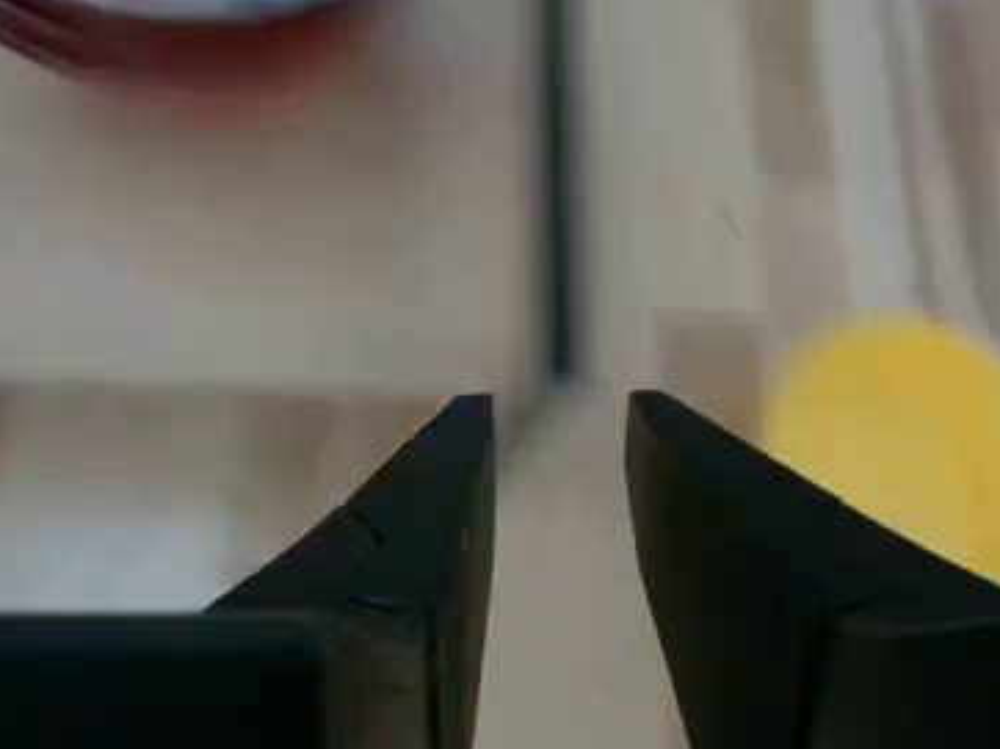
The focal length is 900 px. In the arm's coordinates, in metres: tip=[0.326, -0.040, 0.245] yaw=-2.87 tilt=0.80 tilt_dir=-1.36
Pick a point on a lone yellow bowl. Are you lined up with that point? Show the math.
Lone yellow bowl: at (918, 454)
Where the gripper would land if lowered straight down: (476, 623)
Error right in the image ~ 0.183 m
Error up in the image ~ 0.065 m
Image right, in the arm's axes = (cos(yaw), sin(yaw)) = (cos(-2.87), sin(-2.87)) = (-0.963, -0.268)
Image up, in the arm's axes = (-sin(yaw), cos(yaw)) = (0.268, -0.963)
Move = error right * image right + error up * image up = 0.183 * (-0.963, -0.268) + 0.065 * (0.268, -0.963) = (-0.159, -0.112) m
Target = tip + move = (0.326, -0.040) + (-0.159, -0.112) = (0.167, -0.152) m
Distance to move = sqrt((-0.159)**2 + (-0.112)**2) = 0.194 m
Lined up (within 0.02 m)? 0.194 >= 0.02, so no
